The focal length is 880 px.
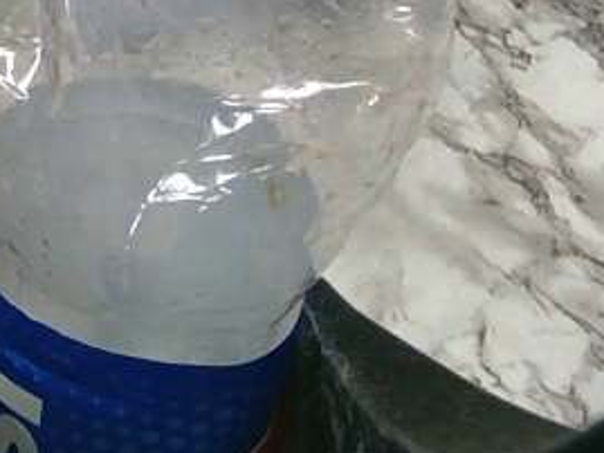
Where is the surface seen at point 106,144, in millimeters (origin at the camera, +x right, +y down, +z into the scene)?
(-22, -9, 97)

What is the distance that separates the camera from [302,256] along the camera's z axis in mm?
108

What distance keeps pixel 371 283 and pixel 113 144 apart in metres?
0.301

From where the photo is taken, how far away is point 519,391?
0.361m

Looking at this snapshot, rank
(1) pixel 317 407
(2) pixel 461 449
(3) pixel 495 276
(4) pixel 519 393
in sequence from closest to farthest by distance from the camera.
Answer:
(2) pixel 461 449
(1) pixel 317 407
(4) pixel 519 393
(3) pixel 495 276

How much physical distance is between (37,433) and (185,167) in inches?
1.46

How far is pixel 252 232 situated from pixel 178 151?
1.3 cm

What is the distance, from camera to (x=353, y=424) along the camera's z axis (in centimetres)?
7.8

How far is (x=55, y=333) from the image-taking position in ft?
0.323

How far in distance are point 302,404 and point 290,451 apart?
0.012 metres

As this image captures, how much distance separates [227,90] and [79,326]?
0.105 ft

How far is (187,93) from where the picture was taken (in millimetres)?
101

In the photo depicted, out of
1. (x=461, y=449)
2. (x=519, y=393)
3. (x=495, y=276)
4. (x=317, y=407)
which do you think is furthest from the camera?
(x=495, y=276)

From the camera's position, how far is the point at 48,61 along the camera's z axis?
0.320 feet

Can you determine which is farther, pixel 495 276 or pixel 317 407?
pixel 495 276

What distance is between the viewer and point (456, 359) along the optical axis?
1.213ft

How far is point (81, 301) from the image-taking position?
0.097m

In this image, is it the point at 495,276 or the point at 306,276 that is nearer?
the point at 306,276

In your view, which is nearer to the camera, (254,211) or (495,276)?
(254,211)

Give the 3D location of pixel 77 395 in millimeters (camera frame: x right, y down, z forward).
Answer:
(-26, 19, 100)

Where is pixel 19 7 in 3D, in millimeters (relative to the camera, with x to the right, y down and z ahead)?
(-33, -25, 97)

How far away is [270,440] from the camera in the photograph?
4.76 inches
